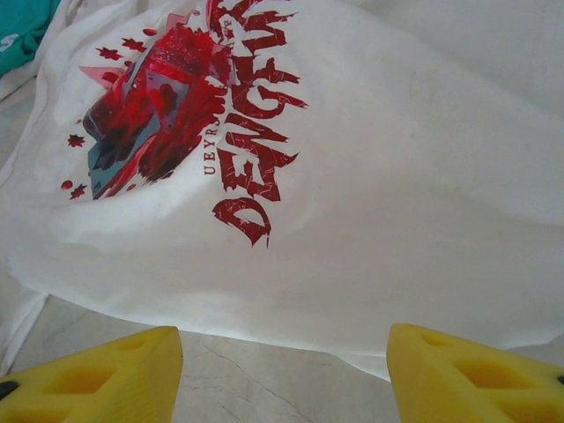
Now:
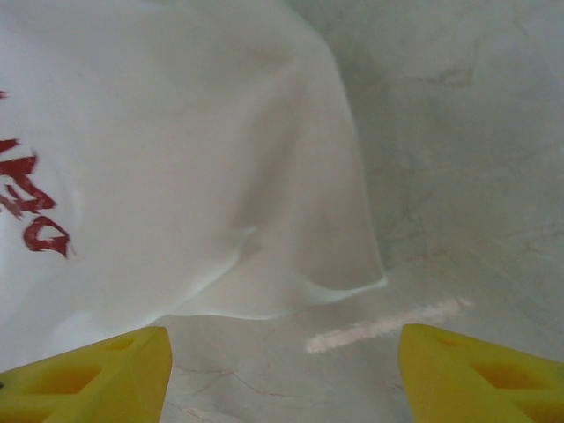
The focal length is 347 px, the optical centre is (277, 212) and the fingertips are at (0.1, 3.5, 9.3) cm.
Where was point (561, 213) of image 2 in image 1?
out of view
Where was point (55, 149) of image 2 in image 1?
[320, 164]
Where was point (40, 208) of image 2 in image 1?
[259, 194]
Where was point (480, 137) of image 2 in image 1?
out of view
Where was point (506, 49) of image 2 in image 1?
out of view
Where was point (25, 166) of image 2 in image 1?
[280, 160]
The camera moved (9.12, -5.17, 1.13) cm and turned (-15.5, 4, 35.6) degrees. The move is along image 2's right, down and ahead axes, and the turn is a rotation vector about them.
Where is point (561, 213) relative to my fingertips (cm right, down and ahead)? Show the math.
In image 1: out of view, so can't triangulate
Estimated depth ≈ 8.8 cm
Right of the camera = (x - centre x) · depth / focal length = (561 - 277) · 8.8 / 347 = 7.2 cm
Down from the camera = (y - centre y) · depth / focal length = (213 - 212) · 8.8 / 347 = 0.0 cm
From the fingertips = (right, down, depth) - fingertips = (7.2, 0.0, 8.8) - (0.1, 3.5, 9.3) = (7.1, -3.5, -0.5) cm
Between the fingers? no
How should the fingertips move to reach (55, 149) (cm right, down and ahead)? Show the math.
In image 1: (320, 164)
Lens distortion: small
Without the rotation = (320, 164) rotated by (15.5, -4, -35.6) degrees = (231, 58)
Shift in x = 231 - 55 = 176 px
Pixels from centre = 231 - 277 = -46 px
Depth = (focal length · move right - pixels from centre · move ahead) / shift = (347 · 9.12 - (-46) · 1.13) / 176 = (3164.64 - (-51.98)) / 176 = 3216.62 / 176 = 18.3 cm
Right of the camera ≈ -11.9 cm
Down from the camera ≈ -3.4 cm
From the fingertips = (right, down, depth) - fingertips = (-11.9, -3.4, 18.3) - (0.1, 3.5, 9.3) = (-12.0, -6.9, 9.0) cm
Between the fingers? no
